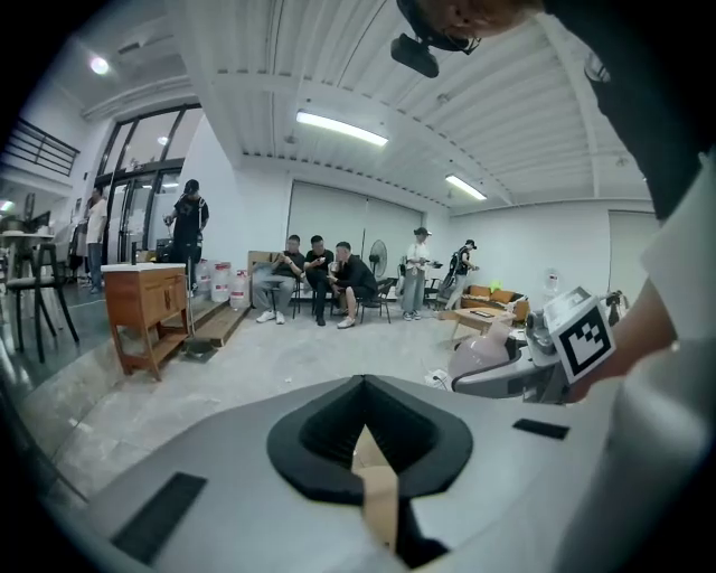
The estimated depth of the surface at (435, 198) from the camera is 3871 mm.
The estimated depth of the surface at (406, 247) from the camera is 4197 mm.
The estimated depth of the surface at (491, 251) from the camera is 3419 mm.
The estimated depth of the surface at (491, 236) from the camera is 3396 mm.
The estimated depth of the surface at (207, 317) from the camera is 1500 mm.
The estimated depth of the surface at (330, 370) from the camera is 1225 mm.
